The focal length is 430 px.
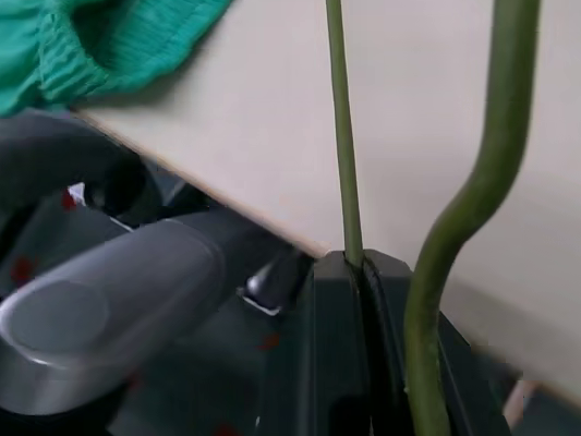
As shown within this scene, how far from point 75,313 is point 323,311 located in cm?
27.5

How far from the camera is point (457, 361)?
0.061m

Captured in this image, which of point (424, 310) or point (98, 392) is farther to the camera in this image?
point (98, 392)

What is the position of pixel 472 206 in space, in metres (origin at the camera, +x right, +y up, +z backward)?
(0.021, 0.001, -0.049)

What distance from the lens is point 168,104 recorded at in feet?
0.595

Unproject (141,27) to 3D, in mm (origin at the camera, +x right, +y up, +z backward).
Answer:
(-64, 81, -186)

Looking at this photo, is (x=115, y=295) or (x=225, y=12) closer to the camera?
(x=225, y=12)

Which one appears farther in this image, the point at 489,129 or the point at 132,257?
the point at 132,257

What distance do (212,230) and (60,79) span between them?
236 millimetres

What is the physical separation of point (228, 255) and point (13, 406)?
0.639 ft

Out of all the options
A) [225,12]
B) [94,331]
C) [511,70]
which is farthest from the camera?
[94,331]

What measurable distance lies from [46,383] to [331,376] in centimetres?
28.9

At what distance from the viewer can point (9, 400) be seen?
278 mm

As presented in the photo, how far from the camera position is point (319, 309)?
0.068 metres

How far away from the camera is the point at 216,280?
15.26 inches

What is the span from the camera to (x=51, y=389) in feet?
0.927

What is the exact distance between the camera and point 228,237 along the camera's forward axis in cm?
41.7

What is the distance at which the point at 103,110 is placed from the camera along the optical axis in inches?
7.35

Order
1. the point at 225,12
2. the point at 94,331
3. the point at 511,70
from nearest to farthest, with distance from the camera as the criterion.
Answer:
the point at 511,70
the point at 225,12
the point at 94,331

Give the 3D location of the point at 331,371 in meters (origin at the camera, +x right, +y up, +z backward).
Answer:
(0.006, -0.021, -0.057)

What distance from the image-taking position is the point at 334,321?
0.215 ft

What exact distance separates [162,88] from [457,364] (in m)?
0.163
